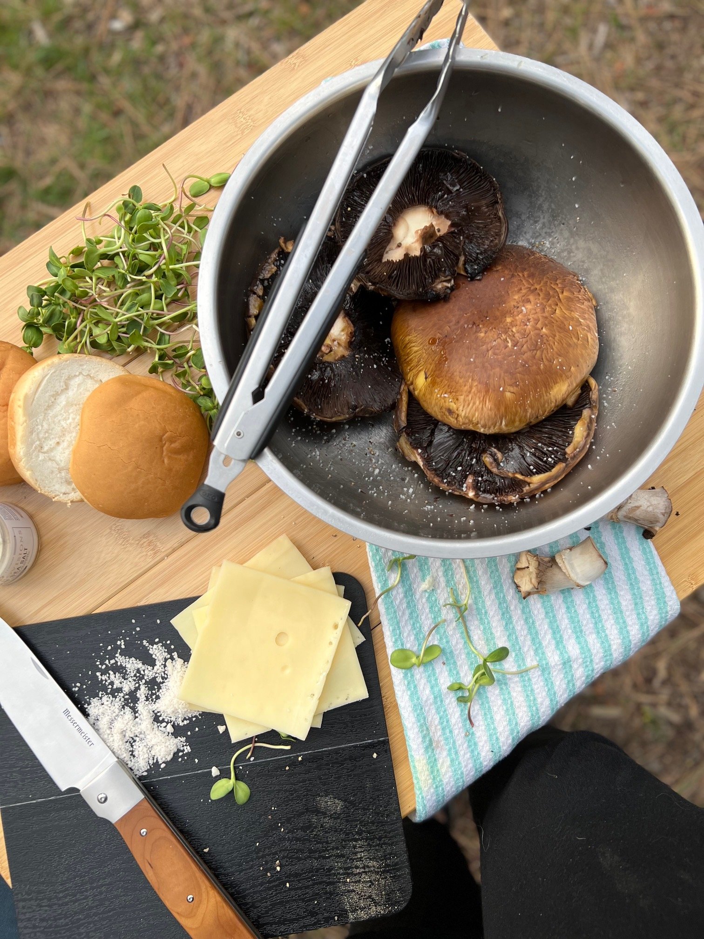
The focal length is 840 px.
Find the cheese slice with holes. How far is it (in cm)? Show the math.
Position in the image: (289, 570)
Endpoints: (246, 562), (317, 726)
Size in the image = √((317 - 246)² + (726 - 562)²) = 179 px
Physical size ≈ 12.2 cm
Depth = focal length · physical size / size in the image = 840 · 12.2 / 179 = 57.3 cm
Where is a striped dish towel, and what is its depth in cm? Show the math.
Position in the image: (531, 639)
Endpoints: (401, 716), (657, 555)
Size in the image = √((657 - 401)² + (716 - 555)²) = 302 px
Physical size ≈ 20.9 cm
Depth = focal length · physical size / size in the image = 840 · 20.9 / 302 = 58.1 cm
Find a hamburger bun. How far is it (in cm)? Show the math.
Position in the image: (138, 448)
Endpoints: (123, 517), (153, 378)
Size in the image = √((153 - 123)² + (517 - 378)²) = 142 px
Physical size ≈ 9.0 cm
Depth = focal length · physical size / size in the image = 840 · 9.0 / 142 = 53.2 cm
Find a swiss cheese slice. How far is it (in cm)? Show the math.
Position in the image: (266, 649)
Endpoints: (238, 715), (296, 583)
Size in the image = √((296 - 238)² + (715 - 583)²) = 144 px
Physical size ≈ 9.8 cm
Depth = focal length · physical size / size in the image = 840 · 9.8 / 144 = 57.2 cm
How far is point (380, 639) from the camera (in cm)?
58.8
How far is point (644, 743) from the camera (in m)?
0.787
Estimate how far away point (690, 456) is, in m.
0.583
